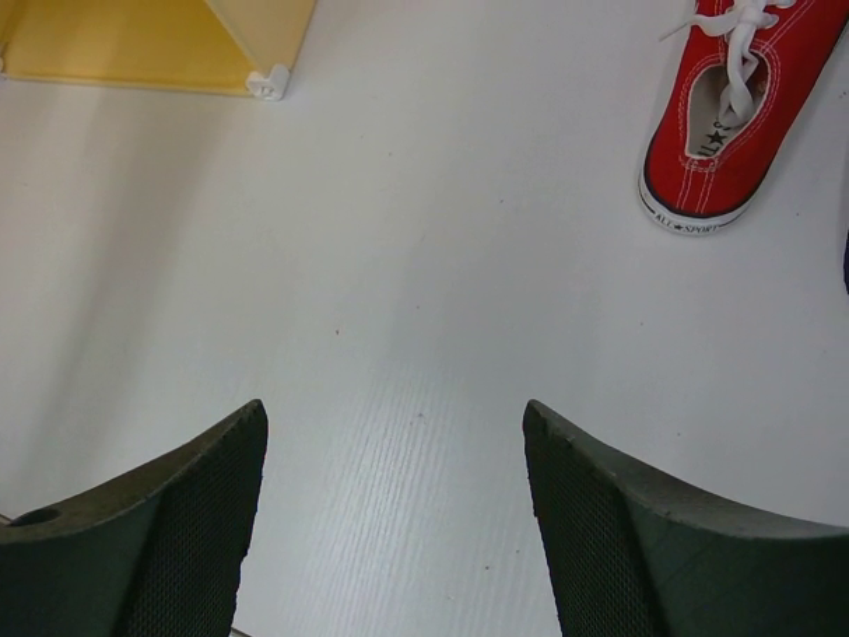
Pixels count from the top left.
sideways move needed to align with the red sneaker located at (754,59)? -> Approximately 0.194 metres right.
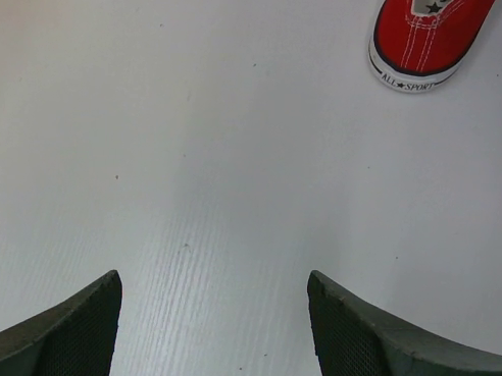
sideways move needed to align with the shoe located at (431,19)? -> Approximately 0.121 metres right.
